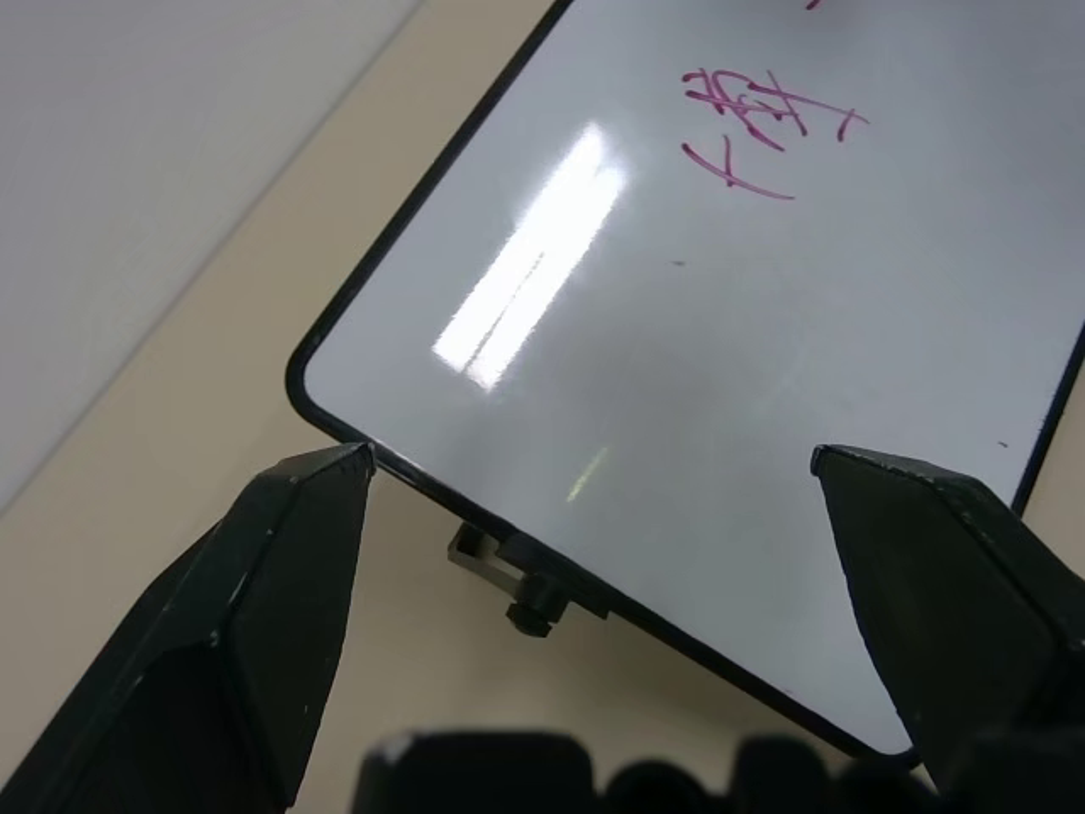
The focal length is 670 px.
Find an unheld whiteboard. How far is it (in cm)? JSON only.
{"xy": [736, 236], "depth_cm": 17.6}
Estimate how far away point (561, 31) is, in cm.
17.9
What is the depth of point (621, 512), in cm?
15.9
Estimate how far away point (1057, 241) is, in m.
0.189
